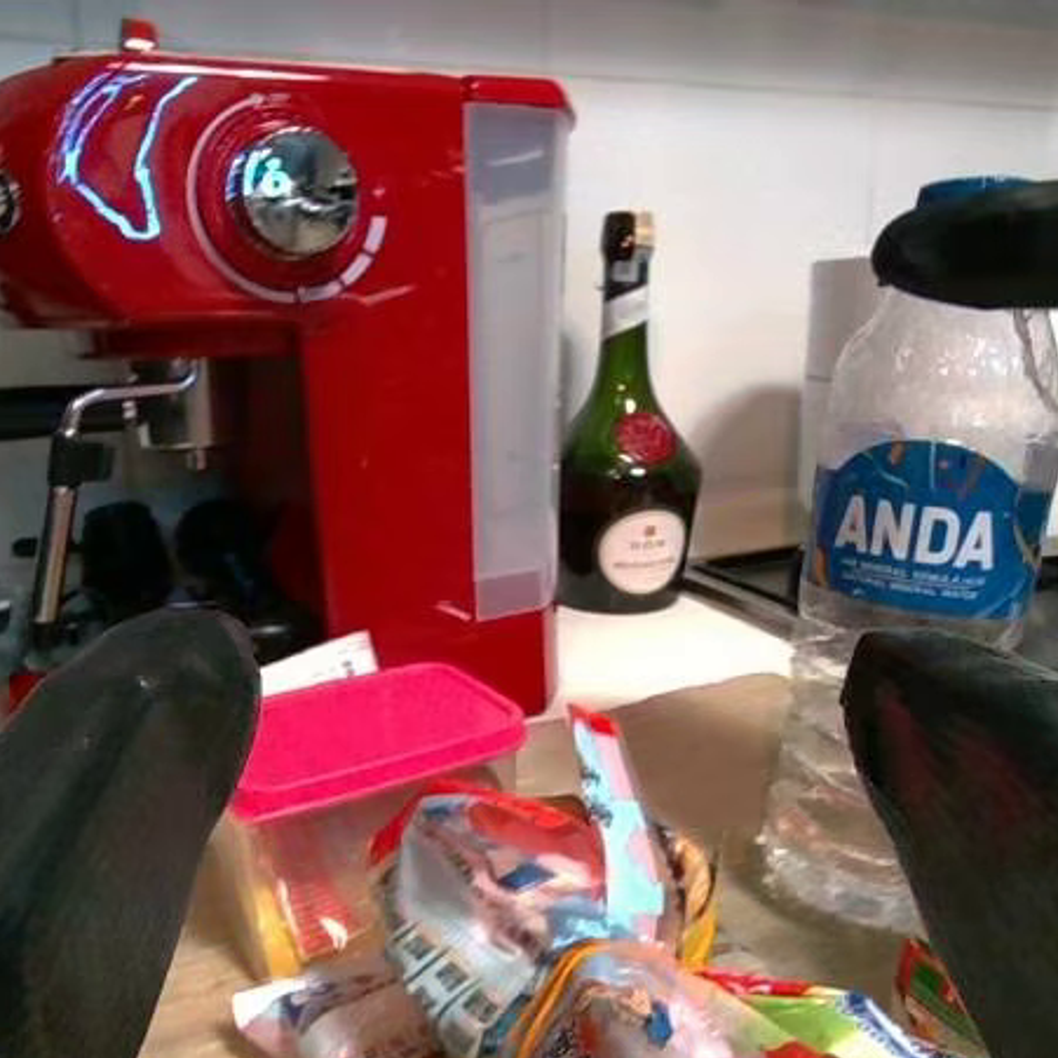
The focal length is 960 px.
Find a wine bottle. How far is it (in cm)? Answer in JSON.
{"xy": [629, 475], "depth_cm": 55.6}
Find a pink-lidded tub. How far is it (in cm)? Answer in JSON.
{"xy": [348, 749], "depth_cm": 26.2}
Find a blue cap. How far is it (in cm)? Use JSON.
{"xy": [967, 186], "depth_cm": 22.8}
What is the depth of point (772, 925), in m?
0.273
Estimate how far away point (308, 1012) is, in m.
0.217
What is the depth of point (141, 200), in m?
0.332
